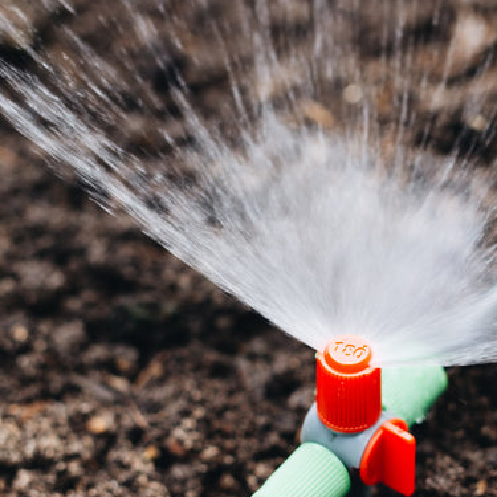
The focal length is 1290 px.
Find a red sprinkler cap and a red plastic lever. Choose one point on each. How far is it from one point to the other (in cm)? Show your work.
Red sprinkler cap: pixel (347, 386), depth ≈ 25.2 cm
Red plastic lever: pixel (390, 457), depth ≈ 26.1 cm
Offset in the image plane ≈ 1.7 cm
Depth offset = 26.1 − 25.2 = 0.9 cm
Total distance = √(offset in the image plane² + depth offset²) = √(1.7² + 0.9²) = 1.9 cm
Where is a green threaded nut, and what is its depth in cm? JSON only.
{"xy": [302, 488], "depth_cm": 25.4}
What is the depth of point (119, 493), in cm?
30.9
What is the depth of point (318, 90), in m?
0.394
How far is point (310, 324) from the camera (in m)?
0.282
